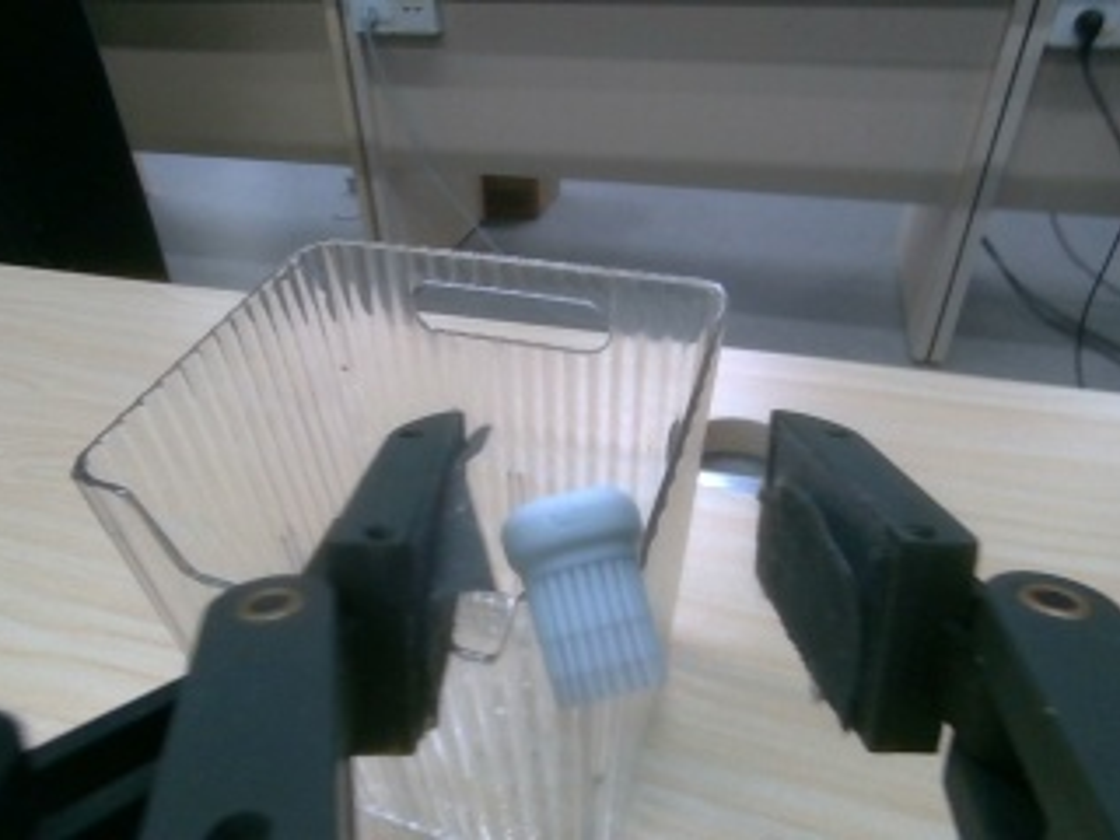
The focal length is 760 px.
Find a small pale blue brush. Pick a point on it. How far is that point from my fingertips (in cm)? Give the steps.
Where the fingertips would meet: at (608, 463), depth ≈ 11.2 cm
Small pale blue brush: at (572, 533), depth ≈ 5.8 cm
Forward = object depth - fingertip depth = 5.8 - 11.2 = -5.4 cm
Right of the fingertips ≈ -0.7 cm
Down from the fingertips ≈ 0.2 cm
Straight-line distance = sqrt(forward^2 + right^2 + down^2) = sqrt((-5.4)^2 + (-0.7)^2 + 0.2^2) = 5.4 cm
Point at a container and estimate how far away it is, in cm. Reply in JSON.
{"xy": [386, 334], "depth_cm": 20.7}
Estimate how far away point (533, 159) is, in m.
1.48
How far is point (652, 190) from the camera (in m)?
2.27
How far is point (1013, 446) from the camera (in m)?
0.30
